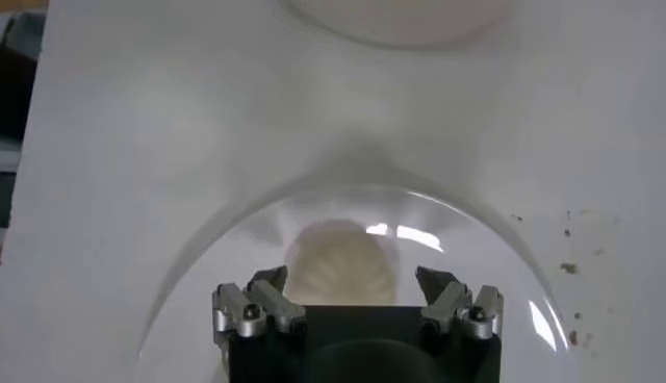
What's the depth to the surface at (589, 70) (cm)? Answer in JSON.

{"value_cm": 30.5}

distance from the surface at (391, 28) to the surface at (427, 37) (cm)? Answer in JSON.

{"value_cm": 3.2}

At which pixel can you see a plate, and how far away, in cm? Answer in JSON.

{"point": [208, 260], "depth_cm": 23.8}

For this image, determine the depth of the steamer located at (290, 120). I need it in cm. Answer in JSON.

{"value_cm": null}

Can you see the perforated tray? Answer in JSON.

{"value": false}

